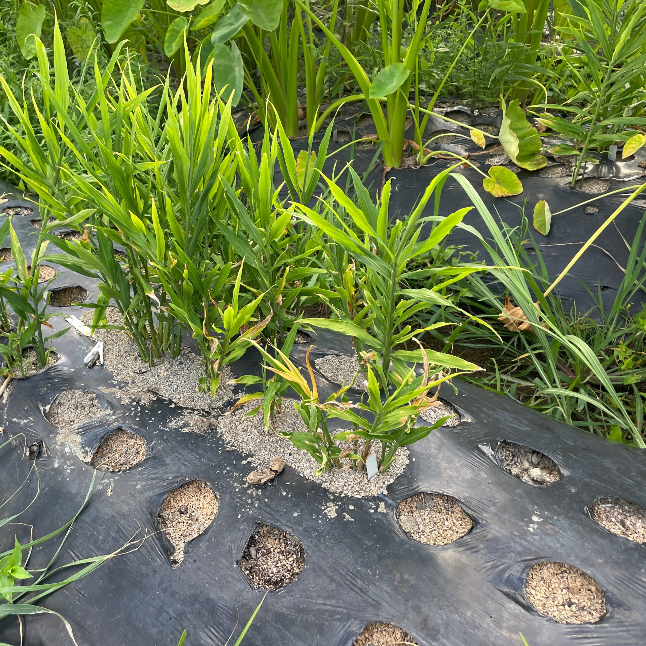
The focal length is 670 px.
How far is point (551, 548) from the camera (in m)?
0.76
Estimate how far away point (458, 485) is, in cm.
82.8
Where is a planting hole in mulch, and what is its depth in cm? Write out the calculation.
Pixel: (186, 515)
Edge pixels: (169, 559), (203, 480)
Span in pixels = √((203 - 169)² + (559 - 480)²) = 86 px
True span ≈ 10.9 cm
Distance = focal length · true span / span in pixels = 670 · 10.9 / 86 = 84.9 cm
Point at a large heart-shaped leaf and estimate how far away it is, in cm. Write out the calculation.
Pixel: (521, 139)
Edge pixels: (507, 108), (534, 170)
Span in pixels = √((534 - 507)² + (170 - 108)²) = 68 px
True span ≈ 14.7 cm
Distance = focal length · true span / span in pixels = 670 · 14.7 / 68 = 144.8 cm
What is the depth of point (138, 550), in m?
0.82
